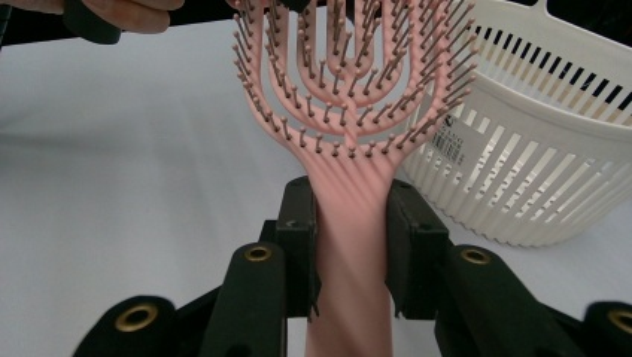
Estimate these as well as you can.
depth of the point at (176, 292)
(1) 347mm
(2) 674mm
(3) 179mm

(3)

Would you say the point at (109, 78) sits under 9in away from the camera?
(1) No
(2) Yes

(1)

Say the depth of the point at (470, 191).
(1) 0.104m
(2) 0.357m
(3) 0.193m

(3)

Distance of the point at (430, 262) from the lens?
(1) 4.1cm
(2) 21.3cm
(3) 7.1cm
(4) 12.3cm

(3)

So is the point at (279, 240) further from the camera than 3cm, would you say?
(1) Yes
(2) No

(1)

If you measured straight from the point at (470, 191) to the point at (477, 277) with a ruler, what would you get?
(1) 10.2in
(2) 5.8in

(2)

